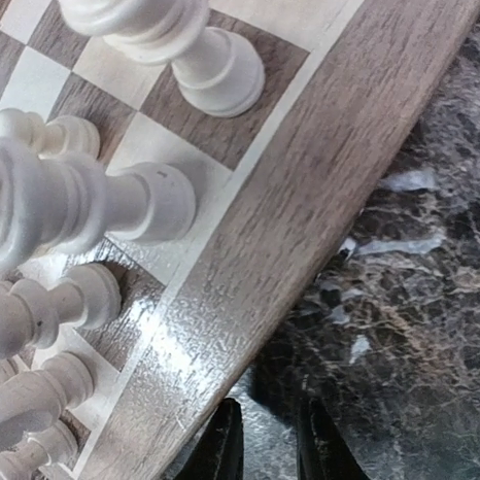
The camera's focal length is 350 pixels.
Along the approach direction, how far is the board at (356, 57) past the fingertips, in cm?
Answer:
Approx. 1.3 cm.
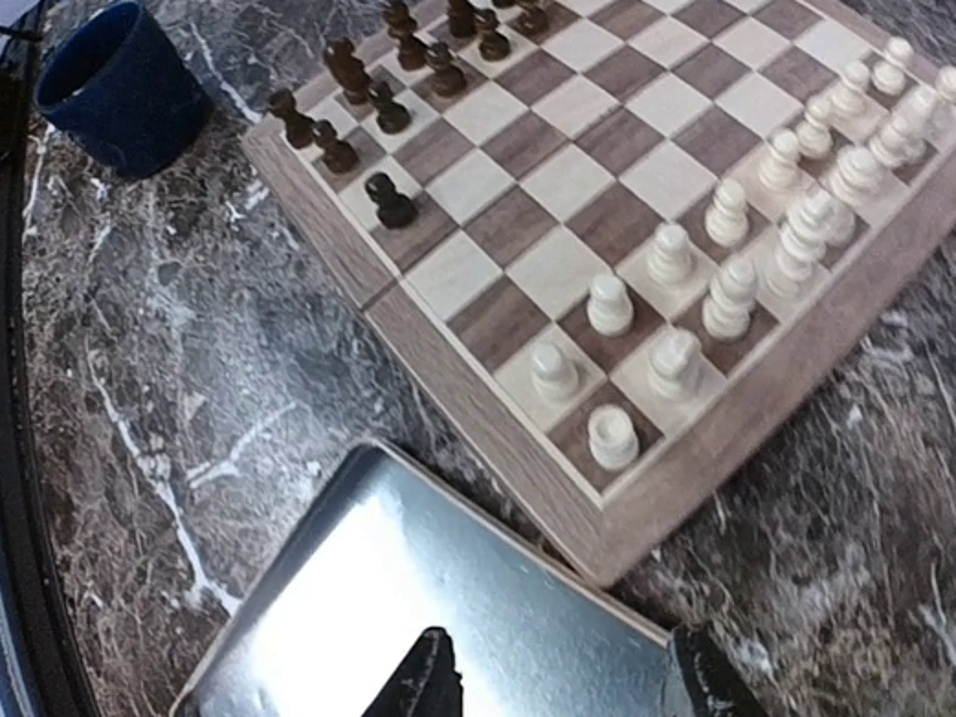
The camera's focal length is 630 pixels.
Along the approach direction, how far is the dark pawn at (296, 125) past the fingertips, in cm?
Answer:
Approx. 23.0 cm.
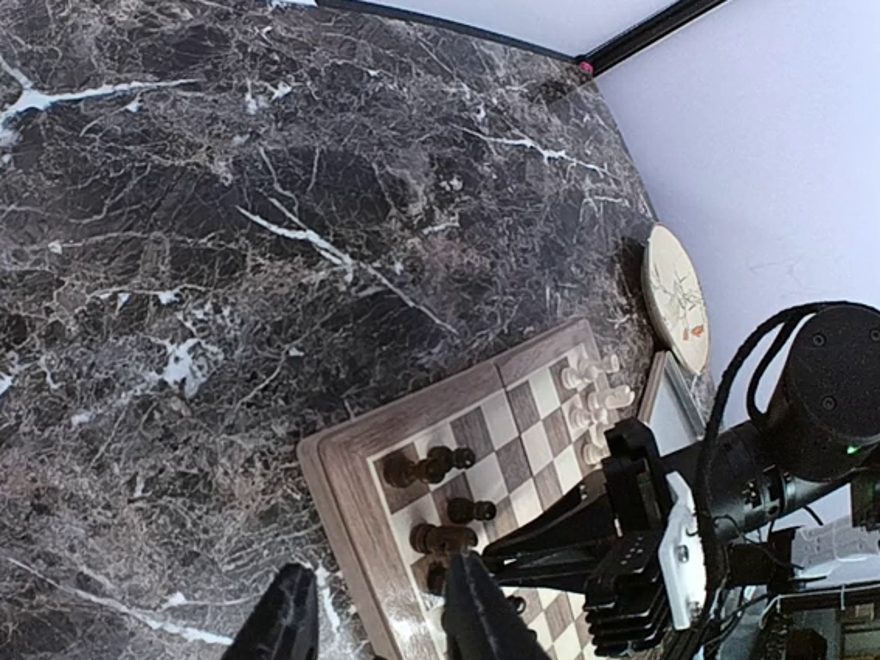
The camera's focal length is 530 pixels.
Along the approach direction, how far is the board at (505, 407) past the fingertips, in cm?
Answer:
Approx. 21.6 cm.
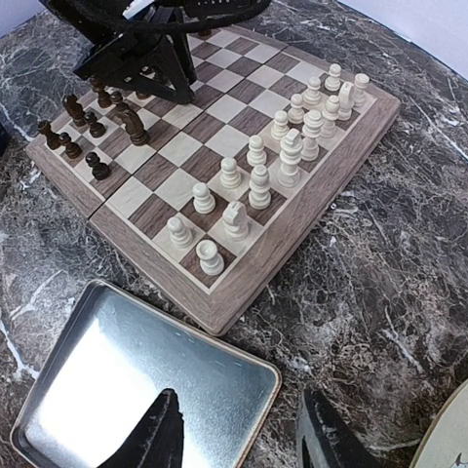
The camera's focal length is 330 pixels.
Along the approach direction, how far is the dark pawn at (101, 171) past the fingertips, in cm?
Answer:
Approx. 20.6 cm.
